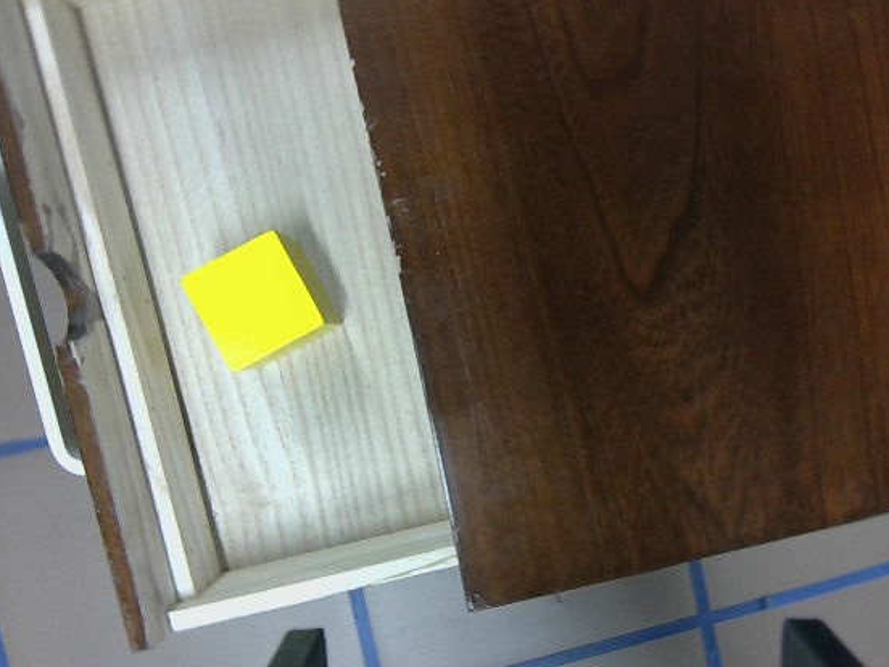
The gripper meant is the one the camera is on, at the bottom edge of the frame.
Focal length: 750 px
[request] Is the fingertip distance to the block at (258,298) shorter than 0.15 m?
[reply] No
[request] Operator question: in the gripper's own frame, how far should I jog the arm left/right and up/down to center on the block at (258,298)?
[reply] Left 0.120 m / up 0.071 m
